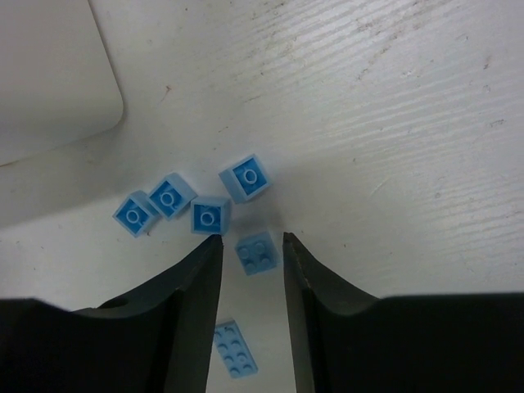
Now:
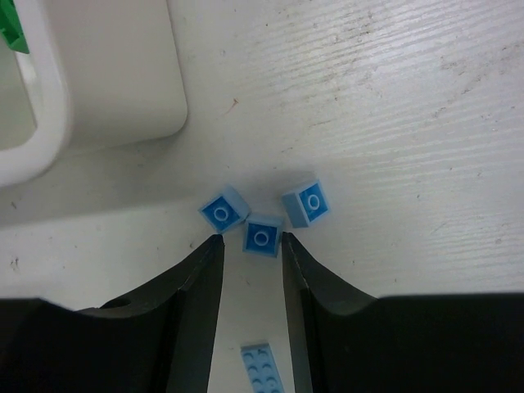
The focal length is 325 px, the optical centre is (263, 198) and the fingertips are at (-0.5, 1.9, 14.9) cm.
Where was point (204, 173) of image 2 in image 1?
[148, 161]
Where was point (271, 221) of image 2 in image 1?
[215, 201]
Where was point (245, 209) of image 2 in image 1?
[190, 192]
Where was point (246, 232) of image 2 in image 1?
[193, 214]
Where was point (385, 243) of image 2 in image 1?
[327, 209]
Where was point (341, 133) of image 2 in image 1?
[272, 107]
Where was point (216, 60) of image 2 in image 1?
[145, 50]
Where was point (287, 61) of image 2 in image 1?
[211, 43]
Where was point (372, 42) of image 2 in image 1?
[288, 14]
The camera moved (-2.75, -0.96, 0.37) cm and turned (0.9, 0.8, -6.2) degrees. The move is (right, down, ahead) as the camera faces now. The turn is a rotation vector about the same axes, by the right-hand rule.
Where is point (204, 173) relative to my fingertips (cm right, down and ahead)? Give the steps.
In image 1: (148, 161)
Lens distortion: small
With the camera's turn undone = (148, 161) rotated by (-0.9, -0.8, 6.2) degrees = (148, 154)
Disparity in x = 148 - 204 = -56 px
Pixels from centre = 148 - 263 = -115 px
Depth = (focal length * move right - pixels from centre * move ahead) / disparity = (325 * (-2.75) - (-115) * 0.37) / (-56) = (-893.75 - (-42.55)) / (-56) = -851.2 / (-56) = 15.2 cm
Right of the camera = (x - centre x) * depth / focal length = (204 - 263) * 15.2 / 325 = -2.8 cm
Down from the camera = (y - centre y) * depth / focal length = (173 - 198) * 15.2 / 325 = -1.2 cm
Offset = (right, down, depth) - fingertips = (-2.8, -1.2, 15.2) - (-0.5, 1.9, 14.9) = (-2.3, -3.1, 0.3) cm
Is that point where the fingertips would close? no
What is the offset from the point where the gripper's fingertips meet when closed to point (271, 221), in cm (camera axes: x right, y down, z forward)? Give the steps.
In image 1: (215, 201)
Lens distortion: small
With the camera's turn undone = (215, 201) rotated by (-0.9, -0.8, 6.2) degrees = (210, 201)
Disparity in x = 210 - 271 = -61 px
Pixels from centre = 210 - 263 = -53 px
Depth = (focal length * move right - pixels from centre * move ahead) / disparity = (325 * (-2.75) - (-53) * 0.37) / (-61) = (-893.75 - (-19.61)) / (-61) = -874.14 / (-61) = 14.3 cm
Right of the camera = (x - centre x) * depth / focal length = (271 - 263) * 14.3 / 325 = 0.4 cm
Down from the camera = (y - centre y) * depth / focal length = (221 - 198) * 14.3 / 325 = 1.0 cm
Offset = (right, down, depth) - fingertips = (0.4, 1.0, 14.3) - (-0.5, 1.9, 14.9) = (0.9, -0.9, -0.6) cm
Is that point where the fingertips would close? maybe
